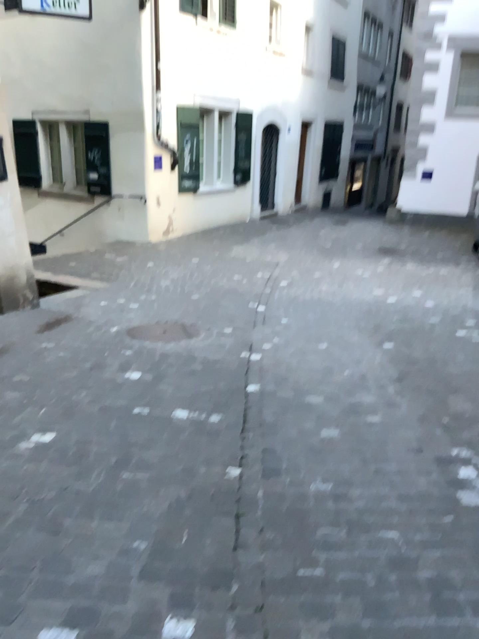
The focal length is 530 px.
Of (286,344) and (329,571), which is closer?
(329,571)

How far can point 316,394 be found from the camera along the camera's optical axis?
3.58 meters

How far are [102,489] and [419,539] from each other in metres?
1.30

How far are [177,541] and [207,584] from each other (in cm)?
25

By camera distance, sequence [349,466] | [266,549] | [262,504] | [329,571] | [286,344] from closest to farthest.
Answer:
[329,571] → [266,549] → [262,504] → [349,466] → [286,344]

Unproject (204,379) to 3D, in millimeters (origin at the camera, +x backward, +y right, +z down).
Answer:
(-3816, -243, 479)

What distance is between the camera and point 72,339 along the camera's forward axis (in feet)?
14.7

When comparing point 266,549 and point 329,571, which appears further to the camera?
point 266,549

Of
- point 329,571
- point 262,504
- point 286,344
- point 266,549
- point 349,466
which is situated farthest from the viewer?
point 286,344

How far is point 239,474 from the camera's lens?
2504mm

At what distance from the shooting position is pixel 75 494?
7.33 ft

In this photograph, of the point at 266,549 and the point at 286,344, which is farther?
the point at 286,344

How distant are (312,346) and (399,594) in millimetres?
3018

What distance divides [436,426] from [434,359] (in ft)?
4.51

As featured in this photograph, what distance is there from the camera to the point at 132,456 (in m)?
2.61

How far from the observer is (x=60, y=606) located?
1624mm

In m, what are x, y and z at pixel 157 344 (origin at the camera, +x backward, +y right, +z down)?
(-4.53, -0.69, 0.27)

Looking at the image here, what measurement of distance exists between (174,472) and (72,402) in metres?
1.05

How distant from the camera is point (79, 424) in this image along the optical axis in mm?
2934

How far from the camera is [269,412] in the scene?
129 inches

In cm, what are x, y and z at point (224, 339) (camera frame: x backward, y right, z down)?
(-484, -13, 24)

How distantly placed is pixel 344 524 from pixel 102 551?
3.06 ft

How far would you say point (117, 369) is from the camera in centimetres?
388
